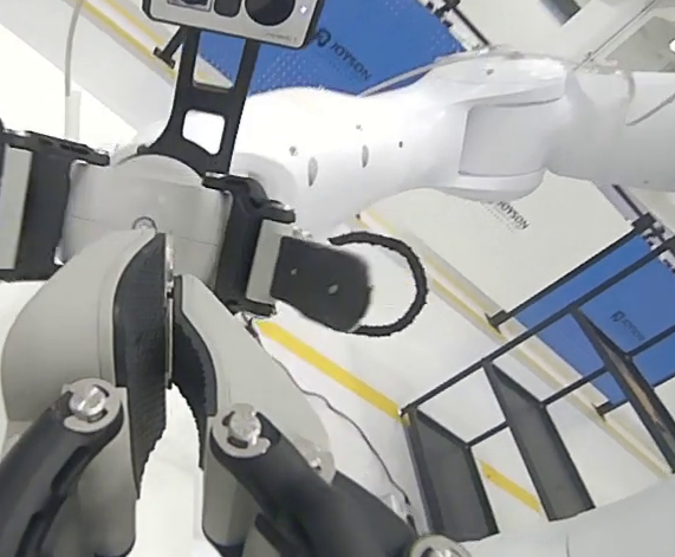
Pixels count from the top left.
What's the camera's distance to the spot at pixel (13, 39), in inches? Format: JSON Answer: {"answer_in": 22.9}
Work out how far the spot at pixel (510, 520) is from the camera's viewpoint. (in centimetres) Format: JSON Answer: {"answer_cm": 268.3}
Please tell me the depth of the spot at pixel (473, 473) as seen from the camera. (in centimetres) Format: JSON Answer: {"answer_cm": 242.6}
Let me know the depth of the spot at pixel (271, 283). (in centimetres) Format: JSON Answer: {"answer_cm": 20.6}
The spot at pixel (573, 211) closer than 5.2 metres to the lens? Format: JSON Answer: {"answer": true}
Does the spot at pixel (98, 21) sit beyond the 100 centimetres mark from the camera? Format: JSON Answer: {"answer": true}
